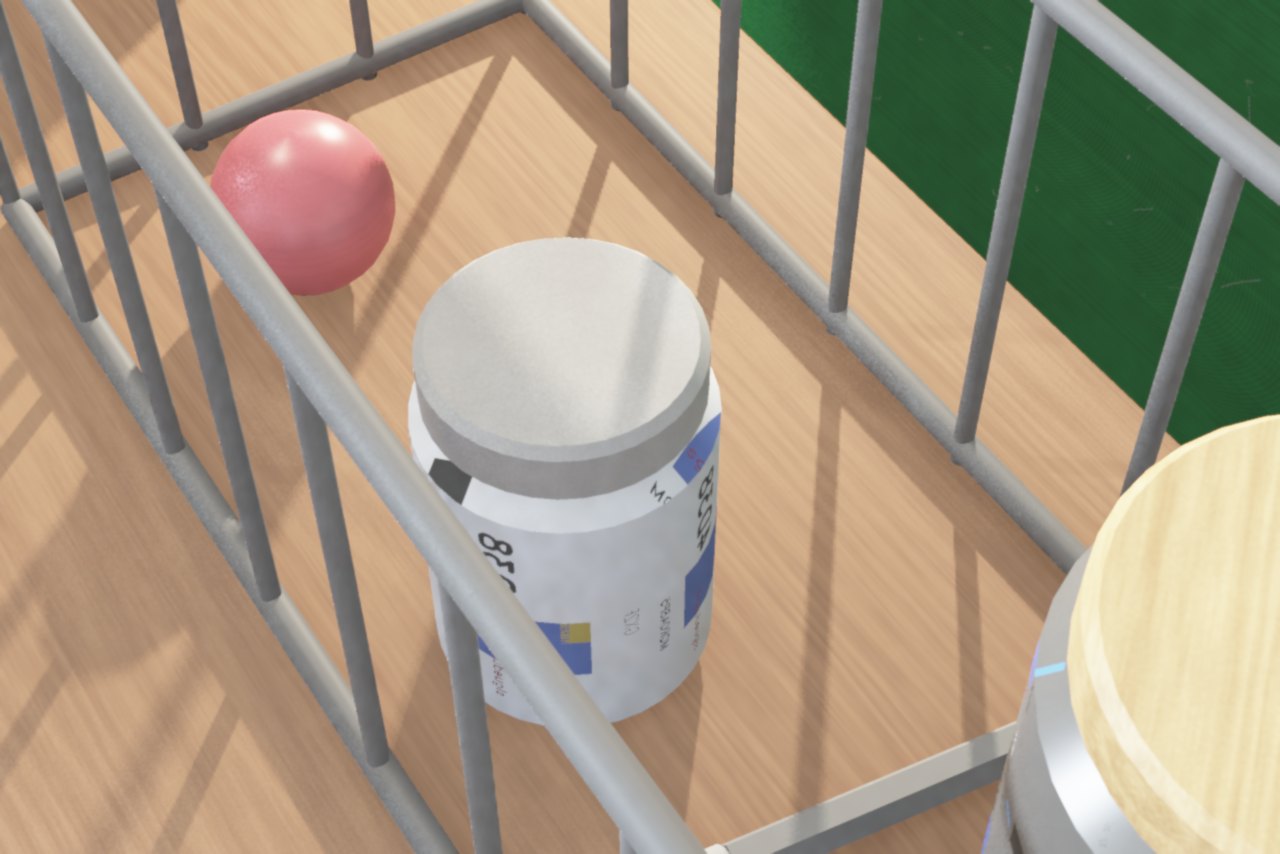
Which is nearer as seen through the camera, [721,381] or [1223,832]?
[1223,832]

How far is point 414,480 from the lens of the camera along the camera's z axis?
0.294 metres

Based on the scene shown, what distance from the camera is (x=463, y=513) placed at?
37.5 centimetres

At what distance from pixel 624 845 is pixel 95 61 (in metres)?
0.172

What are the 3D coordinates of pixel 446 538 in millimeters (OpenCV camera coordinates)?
(-27, 16, 287)

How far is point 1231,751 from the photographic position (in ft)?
0.832

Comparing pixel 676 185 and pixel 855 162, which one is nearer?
pixel 855 162

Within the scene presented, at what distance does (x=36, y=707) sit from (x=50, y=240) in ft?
0.437

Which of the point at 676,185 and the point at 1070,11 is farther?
the point at 676,185

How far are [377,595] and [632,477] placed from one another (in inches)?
4.19

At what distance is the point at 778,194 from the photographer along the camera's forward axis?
0.531 meters

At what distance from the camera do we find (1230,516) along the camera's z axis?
0.908 feet

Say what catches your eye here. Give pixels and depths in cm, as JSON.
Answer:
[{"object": "jar", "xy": [578, 456], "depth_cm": 35.7}]

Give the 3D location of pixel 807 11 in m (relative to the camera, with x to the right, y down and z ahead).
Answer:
(0.087, -0.215, 1.049)

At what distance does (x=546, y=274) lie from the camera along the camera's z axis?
0.383 metres

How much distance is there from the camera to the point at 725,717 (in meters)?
0.431

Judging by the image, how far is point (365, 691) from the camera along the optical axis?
0.392 m

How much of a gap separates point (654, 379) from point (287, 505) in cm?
13.3
